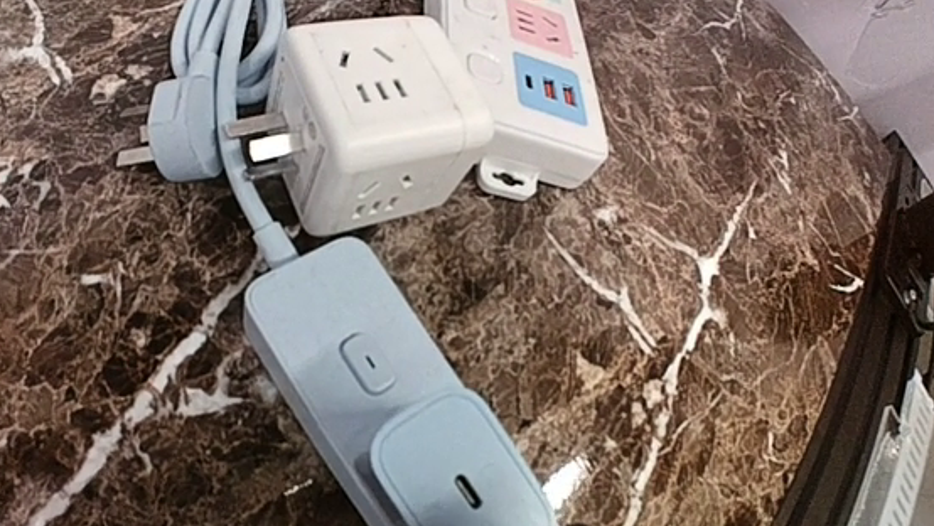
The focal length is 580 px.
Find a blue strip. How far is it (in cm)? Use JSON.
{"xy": [339, 351], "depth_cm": 16.1}
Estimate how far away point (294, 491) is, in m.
0.166
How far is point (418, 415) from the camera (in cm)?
11.3
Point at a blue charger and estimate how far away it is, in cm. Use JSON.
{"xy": [457, 494], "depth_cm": 10.8}
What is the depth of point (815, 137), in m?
0.385
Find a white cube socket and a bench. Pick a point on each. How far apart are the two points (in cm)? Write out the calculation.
White cube socket: at (380, 115), depth ≈ 16.5 cm
Bench: at (42, 351), depth ≈ 15.8 cm
Offset in the image plane ≈ 12.9 cm
Depth offset = 16.5 − 15.8 = 0.7 cm
Total distance = √(offset in the image plane² + depth offset²) = √(12.9² + 0.7²) = 12.9 cm
